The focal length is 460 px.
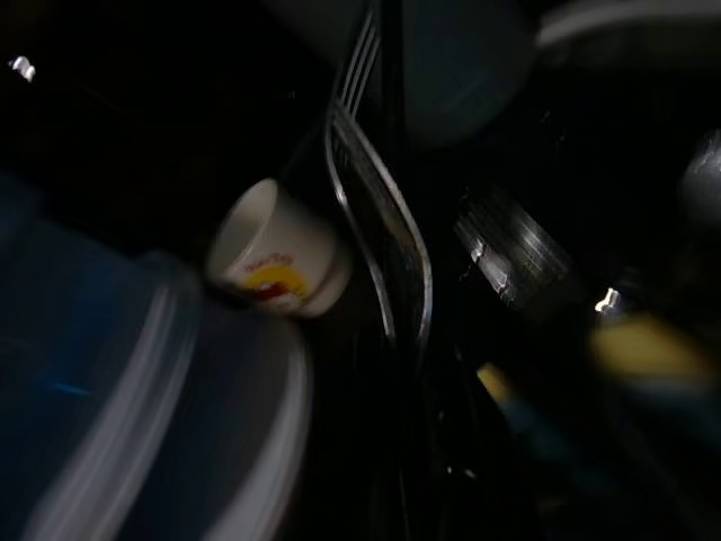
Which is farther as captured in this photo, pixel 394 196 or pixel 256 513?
pixel 256 513

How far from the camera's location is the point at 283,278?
310 millimetres

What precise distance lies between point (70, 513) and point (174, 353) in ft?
0.261

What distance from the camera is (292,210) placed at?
298 millimetres

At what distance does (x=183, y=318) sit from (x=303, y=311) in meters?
0.111

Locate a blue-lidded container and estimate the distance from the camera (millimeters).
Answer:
(125,384), 230 millimeters

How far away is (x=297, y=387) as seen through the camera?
0.937 feet

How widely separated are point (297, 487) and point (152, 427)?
0.088 m

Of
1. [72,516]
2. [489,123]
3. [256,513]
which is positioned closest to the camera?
[72,516]

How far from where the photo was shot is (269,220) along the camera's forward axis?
0.935 feet

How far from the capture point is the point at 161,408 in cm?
21.7

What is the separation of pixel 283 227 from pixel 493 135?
151 millimetres

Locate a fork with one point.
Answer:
[377, 215]

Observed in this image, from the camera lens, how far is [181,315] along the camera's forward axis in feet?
0.784

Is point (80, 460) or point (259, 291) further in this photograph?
point (259, 291)

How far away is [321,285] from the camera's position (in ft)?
1.049

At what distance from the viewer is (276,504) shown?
25.0cm

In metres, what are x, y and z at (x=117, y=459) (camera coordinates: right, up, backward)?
(-0.114, -0.087, -0.207)

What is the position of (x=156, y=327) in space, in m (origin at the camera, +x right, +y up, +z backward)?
(-0.108, -0.030, -0.233)
